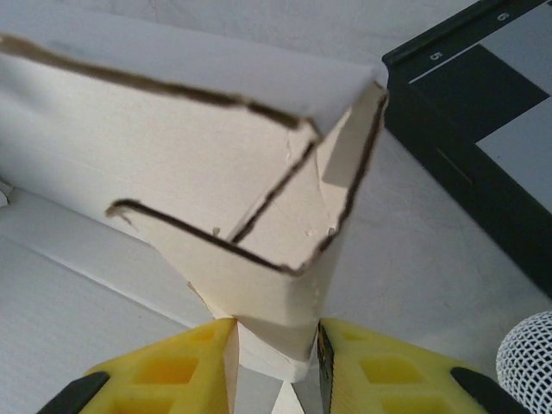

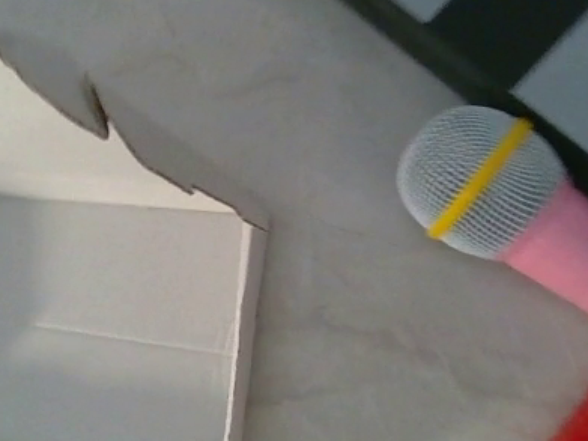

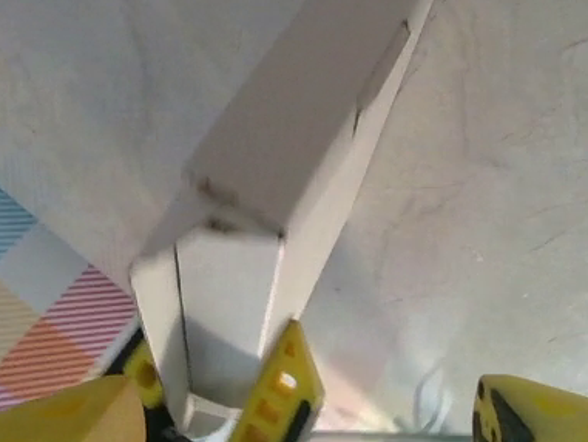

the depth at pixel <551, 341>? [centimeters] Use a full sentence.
Pixel <551, 341> has a depth from the camera of 35.0 cm.
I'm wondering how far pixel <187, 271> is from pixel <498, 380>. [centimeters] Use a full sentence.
The distance from pixel <498, 380> to pixel <187, 271> is 9.4 cm.
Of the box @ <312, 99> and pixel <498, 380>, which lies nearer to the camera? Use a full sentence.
Checking the box @ <312, 99> against pixel <498, 380>, the one with less depth is pixel <498, 380>.
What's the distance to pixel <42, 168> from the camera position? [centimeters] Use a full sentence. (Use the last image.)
The image puts pixel <42, 168> at a depth of 59.3 cm.
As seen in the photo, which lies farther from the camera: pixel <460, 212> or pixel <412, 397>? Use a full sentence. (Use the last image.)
Out of pixel <460, 212> and pixel <412, 397>, the one further from the camera is pixel <412, 397>.
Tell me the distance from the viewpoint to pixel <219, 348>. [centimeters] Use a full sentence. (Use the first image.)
The range from the camera to pixel <219, 348> is 7.3 cm.
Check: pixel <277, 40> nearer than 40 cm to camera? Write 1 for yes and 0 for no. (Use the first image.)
1
